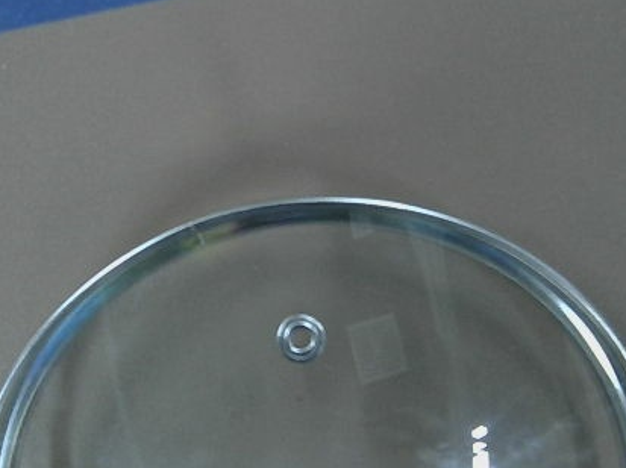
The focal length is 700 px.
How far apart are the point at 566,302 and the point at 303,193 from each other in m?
0.074

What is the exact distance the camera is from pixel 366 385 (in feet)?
0.617

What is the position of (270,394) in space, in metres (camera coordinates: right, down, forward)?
(-0.011, 0.042, 0.188)

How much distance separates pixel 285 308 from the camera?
0.186m

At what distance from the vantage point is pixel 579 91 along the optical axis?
0.182 m

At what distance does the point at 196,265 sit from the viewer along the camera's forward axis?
18.5cm

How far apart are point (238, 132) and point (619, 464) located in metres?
0.132

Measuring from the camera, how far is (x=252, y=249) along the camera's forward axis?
0.184 meters

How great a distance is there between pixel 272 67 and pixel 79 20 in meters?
0.051

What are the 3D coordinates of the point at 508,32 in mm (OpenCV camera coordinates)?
(50, -51, 179)

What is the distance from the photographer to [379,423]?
0.622ft

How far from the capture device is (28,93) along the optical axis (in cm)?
17.8

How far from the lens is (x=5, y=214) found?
0.184m

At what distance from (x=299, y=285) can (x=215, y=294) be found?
22 millimetres

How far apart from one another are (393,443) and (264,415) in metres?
0.035

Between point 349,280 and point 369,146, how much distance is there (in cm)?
3.6

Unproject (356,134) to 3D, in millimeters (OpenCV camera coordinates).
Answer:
(11, -26, 183)

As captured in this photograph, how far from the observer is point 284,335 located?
0.186 meters
